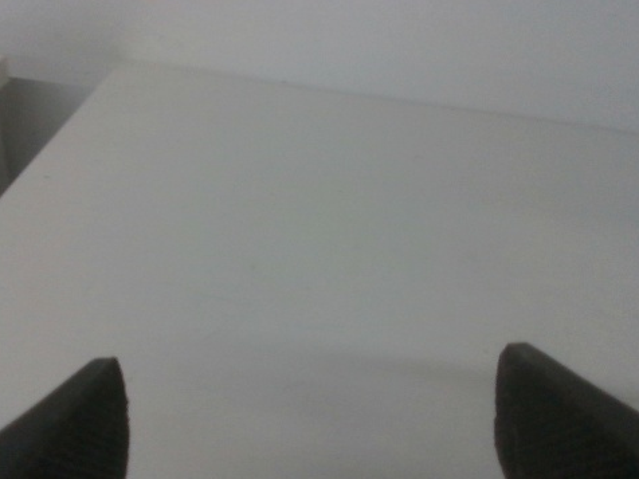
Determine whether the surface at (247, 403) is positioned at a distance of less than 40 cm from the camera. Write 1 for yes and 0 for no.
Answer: 1
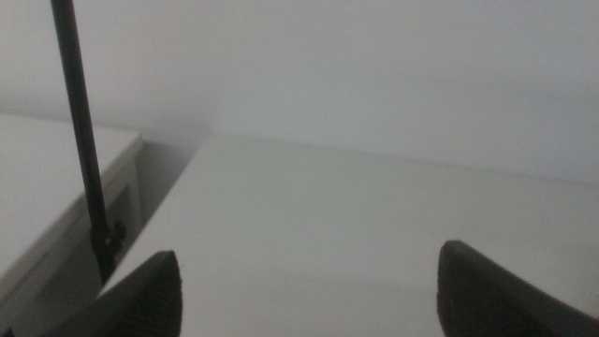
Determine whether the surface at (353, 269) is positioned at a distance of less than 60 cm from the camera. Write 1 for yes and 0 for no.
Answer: 1
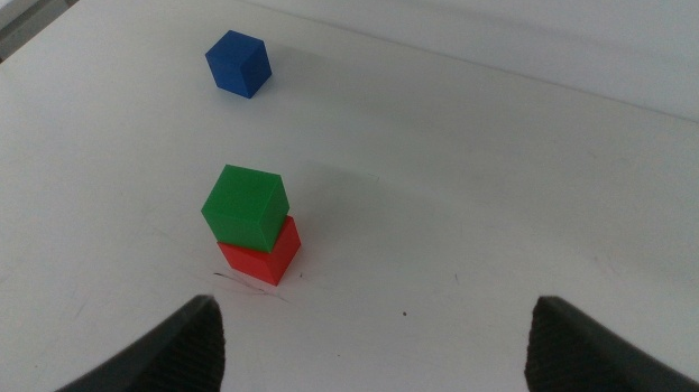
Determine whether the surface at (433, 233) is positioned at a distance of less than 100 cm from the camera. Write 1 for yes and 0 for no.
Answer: 1
